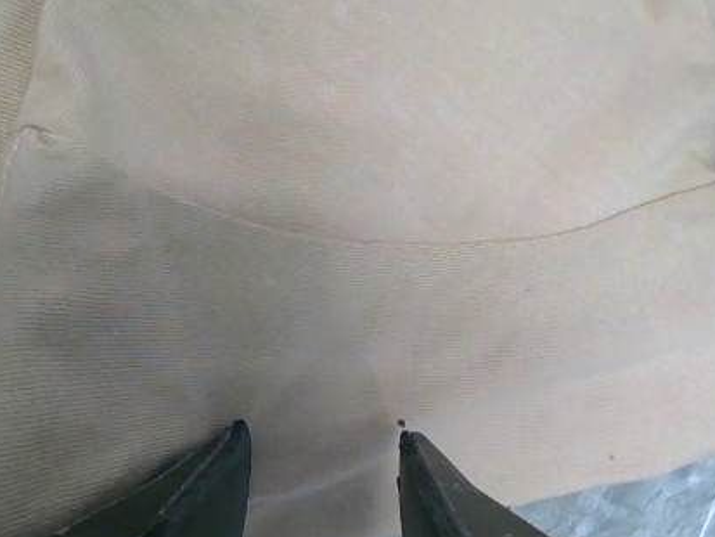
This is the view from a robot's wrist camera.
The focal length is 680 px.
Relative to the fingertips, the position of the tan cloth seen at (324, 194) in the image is higher.
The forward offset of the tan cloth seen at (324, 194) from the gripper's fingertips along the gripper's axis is 4.4 centimetres.
